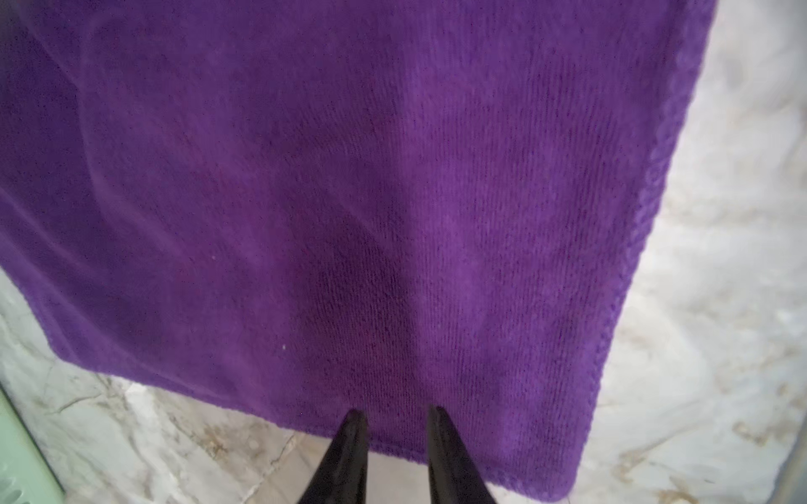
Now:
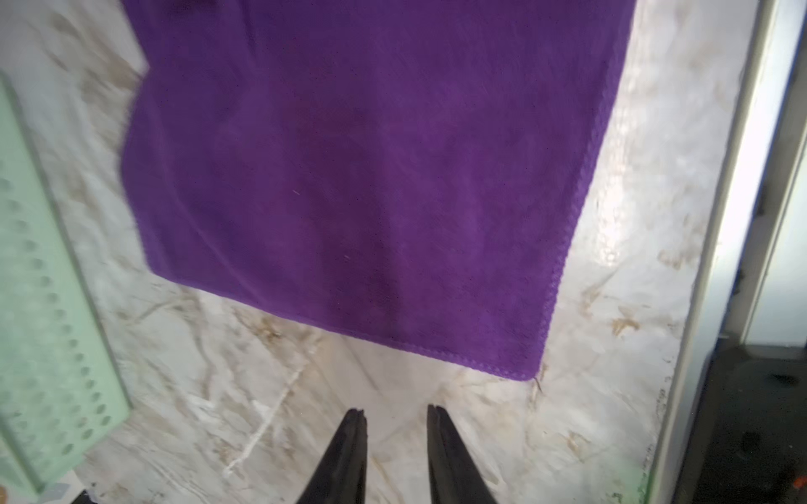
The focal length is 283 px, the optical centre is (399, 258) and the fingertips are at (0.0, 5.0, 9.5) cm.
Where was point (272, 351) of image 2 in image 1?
[219, 463]
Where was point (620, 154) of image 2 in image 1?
[688, 290]
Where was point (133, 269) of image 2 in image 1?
[43, 357]
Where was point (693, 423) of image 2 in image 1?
out of view
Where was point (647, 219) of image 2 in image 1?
[722, 381]
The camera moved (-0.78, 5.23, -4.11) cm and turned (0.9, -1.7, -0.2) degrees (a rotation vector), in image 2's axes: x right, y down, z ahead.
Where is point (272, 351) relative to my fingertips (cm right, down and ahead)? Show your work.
In image 1: (219, 463)
Lens distortion: small
Corrected for the turn = (219, 463) rotated by (-0.9, 1.7, 0.2) degrees = (228, 465)
Shift in y = 465 − 351 = 114 px
Pixels from centre = 465 − 258 = 207 px
Depth = (focal length × move down − pixels from centre × move ahead) ÷ shift = (283 × 5.23 − 207 × (-4.11)) ÷ 114 = (1480.09 − (-850.77)) ÷ 114 = 2330.86 ÷ 114 = 20.4 cm
Right of the camera ≈ -9.2 cm
Down from the camera ≈ 6.2 cm
Offset = (right, down, depth) − fingertips = (-9.2, 6.2, 20.4) − (0.0, 5.0, 9.5) = (-9.2, 1.2, 10.9) cm
Between the fingers? no
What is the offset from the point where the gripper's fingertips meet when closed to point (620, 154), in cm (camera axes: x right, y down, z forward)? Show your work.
In image 1: (688, 290)
Lens distortion: small
Corrected for the turn = (688, 290) rotated by (-0.9, 1.7, 0.2) degrees = (706, 297)
Shift in y = 297 − 154 = 143 px
Pixels from centre = 297 − 258 = 39 px
Depth = (focal length × move down − pixels from centre × move ahead) ÷ shift = (283 × 5.23 − 39 × (-4.11)) ÷ 143 = (1480.09 − (-160.29)) ÷ 143 = 1640.38 ÷ 143 = 11.5 cm
Right of the camera ≈ 9.0 cm
Down from the camera ≈ -4.0 cm
Offset = (right, down, depth) − fingertips = (9.0, -4.0, 11.5) − (0.0, 5.0, 9.5) = (9.0, -9.0, 2.0) cm
Between the fingers? no
